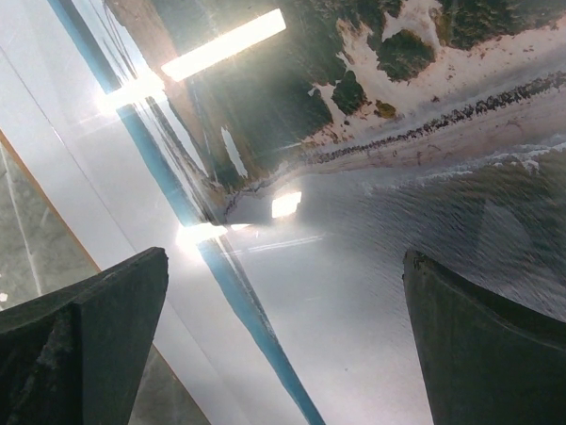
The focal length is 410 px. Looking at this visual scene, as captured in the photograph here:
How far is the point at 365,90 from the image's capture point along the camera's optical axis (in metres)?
0.13

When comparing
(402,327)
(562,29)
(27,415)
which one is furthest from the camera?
(402,327)

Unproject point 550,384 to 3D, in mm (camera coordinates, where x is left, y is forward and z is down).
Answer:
(-40, 59, 26)

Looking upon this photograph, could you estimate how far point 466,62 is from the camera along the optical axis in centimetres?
12.1

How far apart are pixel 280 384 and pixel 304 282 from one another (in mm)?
62

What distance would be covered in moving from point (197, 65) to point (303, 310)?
0.350ft

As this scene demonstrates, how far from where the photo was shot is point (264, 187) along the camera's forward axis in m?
0.16

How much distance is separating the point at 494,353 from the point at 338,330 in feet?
0.34

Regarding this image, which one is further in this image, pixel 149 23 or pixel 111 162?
pixel 111 162

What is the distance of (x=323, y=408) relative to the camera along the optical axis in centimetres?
19.7

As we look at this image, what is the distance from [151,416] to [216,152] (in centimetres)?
17.0

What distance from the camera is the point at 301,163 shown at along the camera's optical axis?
14.9 cm

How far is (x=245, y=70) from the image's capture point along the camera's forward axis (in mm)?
139

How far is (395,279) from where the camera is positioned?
159 mm

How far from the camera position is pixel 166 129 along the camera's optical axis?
157 mm

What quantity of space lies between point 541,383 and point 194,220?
136 mm

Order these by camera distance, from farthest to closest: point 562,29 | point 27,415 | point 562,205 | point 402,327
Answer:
point 402,327
point 562,205
point 562,29
point 27,415

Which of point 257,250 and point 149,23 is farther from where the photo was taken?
point 257,250

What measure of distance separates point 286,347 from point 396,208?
8.4 centimetres

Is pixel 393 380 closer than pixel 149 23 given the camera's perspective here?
No

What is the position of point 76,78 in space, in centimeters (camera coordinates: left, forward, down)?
(7.9, 15.7, -5.1)

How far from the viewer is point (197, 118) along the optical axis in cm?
15.1

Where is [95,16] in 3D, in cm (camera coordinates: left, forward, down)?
(6.6, 14.5, -6.9)
